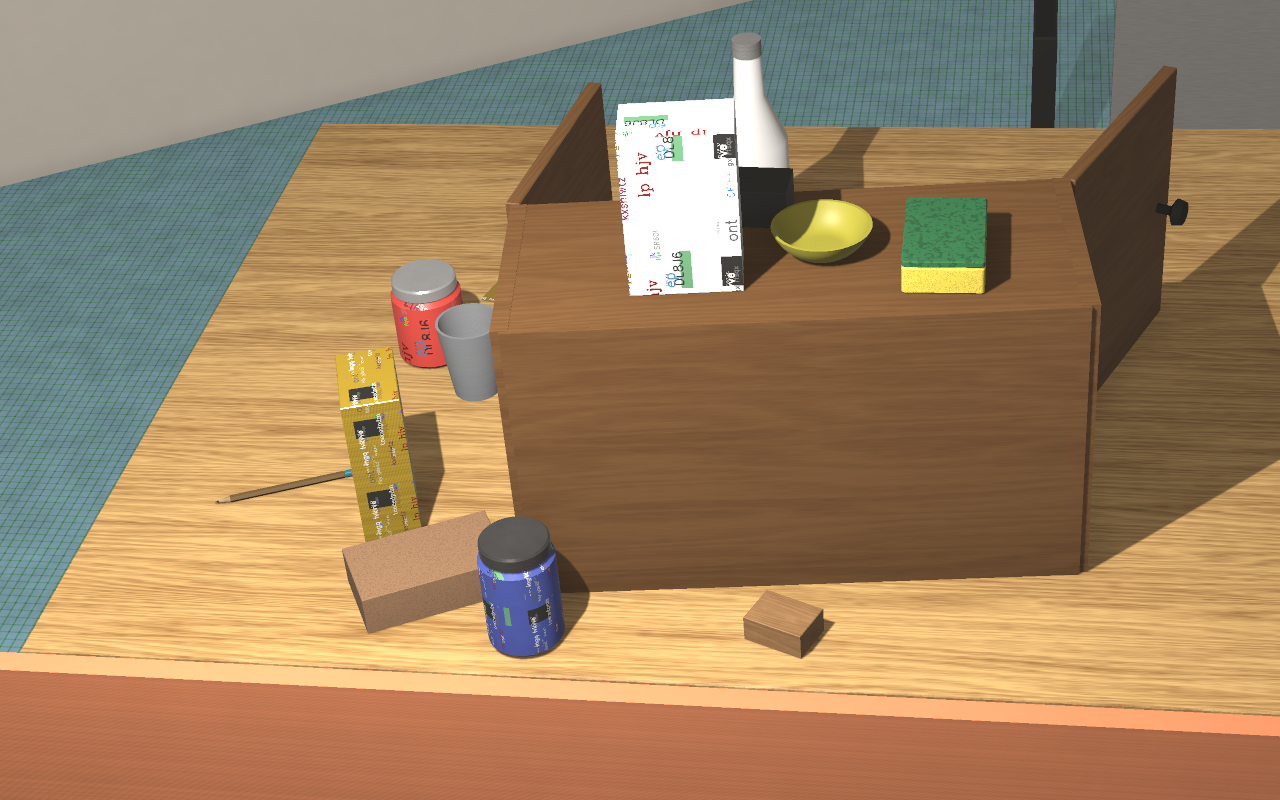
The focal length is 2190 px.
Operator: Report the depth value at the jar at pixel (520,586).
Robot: 1.88 m.
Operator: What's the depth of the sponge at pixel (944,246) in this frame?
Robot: Roughly 1.84 m from the viewpoint.
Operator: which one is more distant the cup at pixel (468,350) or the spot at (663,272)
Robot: The more distant is the cup at pixel (468,350).
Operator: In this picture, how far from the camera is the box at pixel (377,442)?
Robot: Depth: 2.01 m.
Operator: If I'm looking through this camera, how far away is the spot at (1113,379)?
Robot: I'd say 2.21 m.
